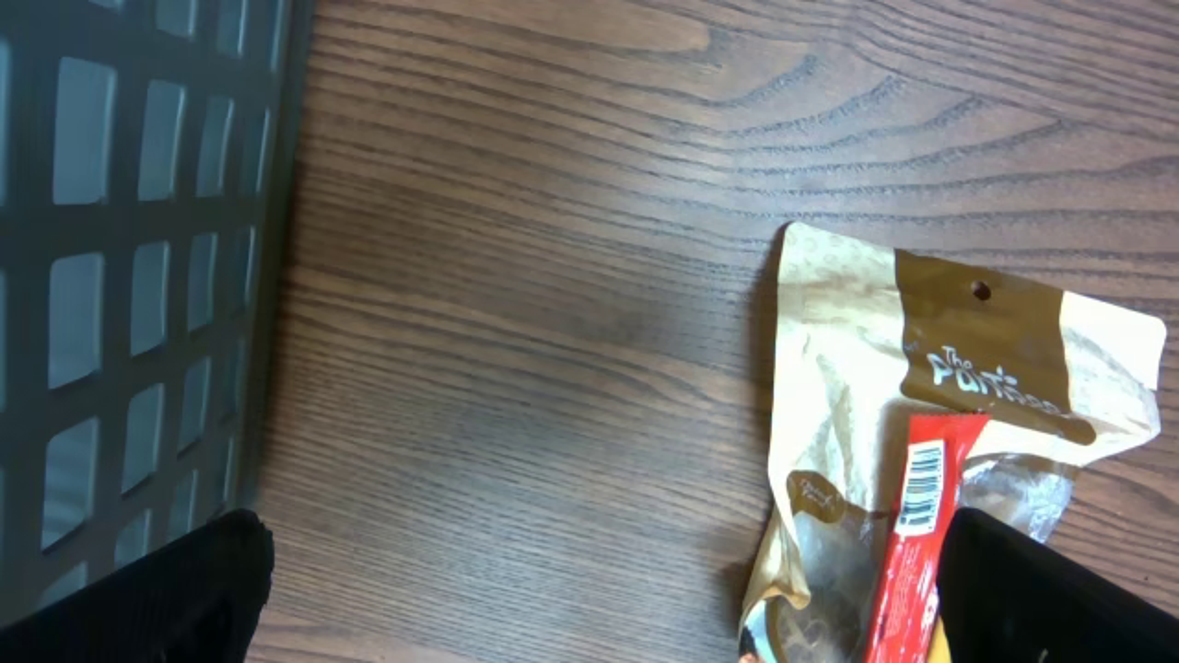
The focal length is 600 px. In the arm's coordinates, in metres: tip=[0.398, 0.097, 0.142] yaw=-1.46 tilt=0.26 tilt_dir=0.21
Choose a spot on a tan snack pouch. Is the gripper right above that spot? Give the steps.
Tan snack pouch: pixel (914, 332)
Going straight down, the gripper lands at: (599, 343)
Error right in the image ≈ 0.114 m
Error up in the image ≈ 0.011 m
Image right, in the arm's axes = (cos(yaw), sin(yaw)) = (cos(-1.46), sin(-1.46)) = (0.111, -0.994)
Image up, in the arm's axes = (-sin(yaw), cos(yaw)) = (0.994, 0.111)
Move = error right × image right + error up × image up = 0.114 × (0.111, -0.994) + 0.011 × (0.994, 0.111) = (0.024, -0.112) m
Target = tip + move = (0.398, 0.097) + (0.024, -0.112) = (0.422, -0.015) m
Length of the move = √(0.024² + (-0.112)²) = 0.115 m
Lined up (within 0.02 m)? 0.115 ≥ 0.02, so no
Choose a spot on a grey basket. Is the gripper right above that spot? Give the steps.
Grey basket: pixel (150, 83)
Going straight down, the gripper lands at: (599, 343)
Error right in the image ≈ -0.097 m
Error up in the image ≈ 0.078 m
Image right, in the arm's axes = (cos(yaw), sin(yaw)) = (cos(-1.46), sin(-1.46)) = (0.111, -0.994)
Image up, in the arm's axes = (-sin(yaw), cos(yaw)) = (0.994, 0.111)
Move = error right × image right + error up × image up = -0.097 × (0.111, -0.994) + 0.078 × (0.994, 0.111) = (0.067, 0.105) m
Target = tip + move = (0.398, 0.097) + (0.067, 0.105) = (0.465, 0.202) m
Length of the move = √(0.067² + 0.105²) = 0.125 m
Lined up (within 0.02 m)? 0.125 ≥ 0.02, so no
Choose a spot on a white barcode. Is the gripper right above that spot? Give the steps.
White barcode: pixel (927, 452)
Going straight down, the gripper lands at: (599, 343)
Error right in the image ≈ 0.110 m
Error up in the image ≈ -0.024 m
Image right, in the arm's axes = (cos(yaw), sin(yaw)) = (cos(-1.46), sin(-1.46)) = (0.111, -0.994)
Image up, in the arm's axes = (-sin(yaw), cos(yaw)) = (0.994, 0.111)
Move = error right × image right + error up × image up = 0.110 × (0.111, -0.994) + (-0.024) × (0.994, 0.111) = (-0.012, -0.112) m
Target = tip + move = (0.398, 0.097) + (-0.012, -0.112) = (0.386, -0.015) m
Length of the move = √((-0.012)² + (-0.112)²) = 0.113 m
Lined up (within 0.02 m)? 0.113 ≥ 0.02, so no
